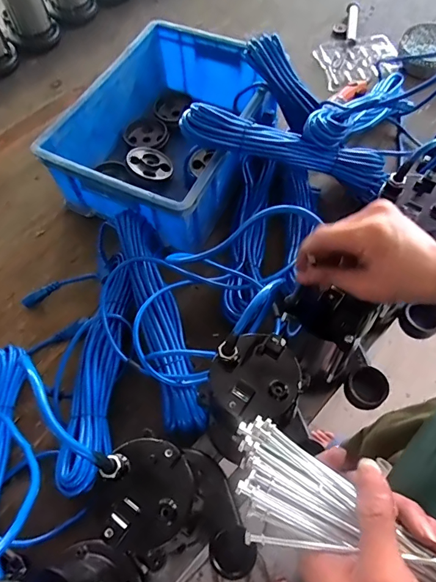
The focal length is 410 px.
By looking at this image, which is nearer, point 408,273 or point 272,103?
point 408,273

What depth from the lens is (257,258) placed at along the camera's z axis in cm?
68.6

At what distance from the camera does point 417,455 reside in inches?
17.66

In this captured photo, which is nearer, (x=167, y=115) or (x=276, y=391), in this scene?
(x=276, y=391)

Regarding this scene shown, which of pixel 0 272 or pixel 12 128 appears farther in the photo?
pixel 12 128

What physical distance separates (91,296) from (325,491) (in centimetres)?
54.1

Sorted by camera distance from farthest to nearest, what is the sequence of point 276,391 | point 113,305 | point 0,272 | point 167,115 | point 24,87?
point 24,87 → point 167,115 → point 0,272 → point 113,305 → point 276,391

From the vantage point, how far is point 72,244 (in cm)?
77.5

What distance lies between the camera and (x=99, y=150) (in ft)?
2.657

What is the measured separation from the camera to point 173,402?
56.3cm

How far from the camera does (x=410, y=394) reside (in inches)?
55.85

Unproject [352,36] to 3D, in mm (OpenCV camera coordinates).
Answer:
(327, -618, 1007)

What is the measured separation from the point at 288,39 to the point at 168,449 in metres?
1.048

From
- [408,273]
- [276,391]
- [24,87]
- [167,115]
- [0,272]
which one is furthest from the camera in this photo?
[24,87]

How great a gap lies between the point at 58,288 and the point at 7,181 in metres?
0.325

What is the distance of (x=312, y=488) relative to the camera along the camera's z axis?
275 mm

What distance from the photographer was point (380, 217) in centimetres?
33.1

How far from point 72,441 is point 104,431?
276 mm

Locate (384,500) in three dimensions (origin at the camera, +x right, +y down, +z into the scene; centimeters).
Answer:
(10.0, 12.6, 24.9)

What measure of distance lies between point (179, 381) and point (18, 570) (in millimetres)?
264

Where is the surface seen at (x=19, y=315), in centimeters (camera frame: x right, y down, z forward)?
(-33.6, 4.2, 70.0)

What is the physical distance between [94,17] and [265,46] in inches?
27.53

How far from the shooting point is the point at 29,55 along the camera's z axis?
1.089 meters
